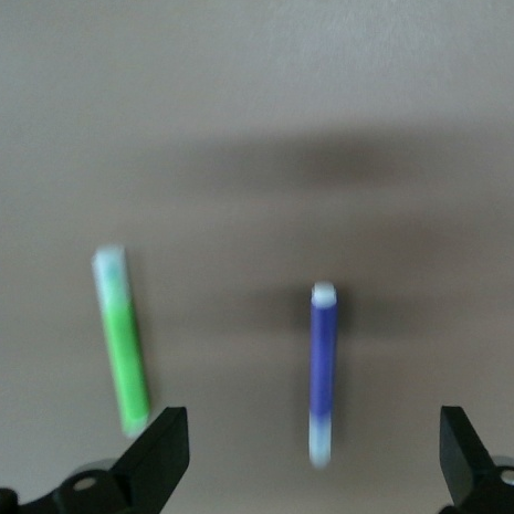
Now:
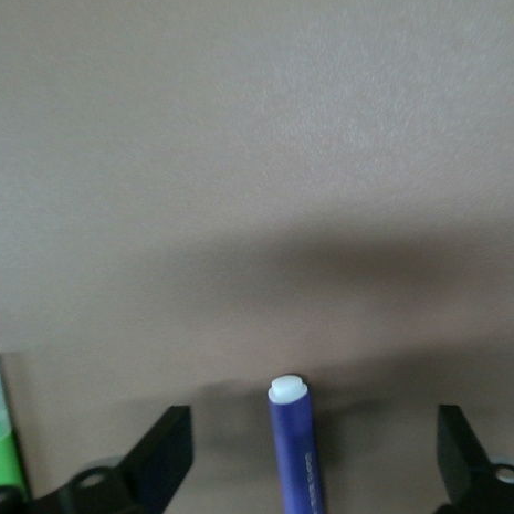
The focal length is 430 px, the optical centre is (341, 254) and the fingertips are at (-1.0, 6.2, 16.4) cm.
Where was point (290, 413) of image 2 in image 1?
[325, 316]
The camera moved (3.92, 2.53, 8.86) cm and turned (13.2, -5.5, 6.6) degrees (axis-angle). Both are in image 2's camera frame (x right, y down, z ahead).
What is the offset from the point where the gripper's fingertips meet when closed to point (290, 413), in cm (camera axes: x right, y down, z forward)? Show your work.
Same point in image 1: (325, 316)
Lens distortion: small
With the camera's turn undone = (325, 316) rotated by (-13.2, 5.5, -6.6) degrees = (380, 422)
Shift in x = 380 - 290 = 90 px
Pixels from centre = 380 - 341 = 39 px
Depth = (focal length * move right - pixels from centre * move ahead) / shift = (430 * 3.92 - 39 * 8.86) / 90 = (1685.6 - 345.54) / 90 = 1340.06 / 90 = 14.9 cm
Right of the camera = (x - centre x) * depth / focal length = (290 - 341) * 14.9 / 430 = -1.8 cm
Down from the camera = (y - centre y) * depth / focal length = (413 - 254) * 14.9 / 430 = 5.5 cm
Offset = (right, down, depth) - fingertips = (-1.8, 5.5, 14.9) - (-1.0, 6.2, 16.4) = (-0.8, -0.7, -1.5) cm
Between the fingers? yes
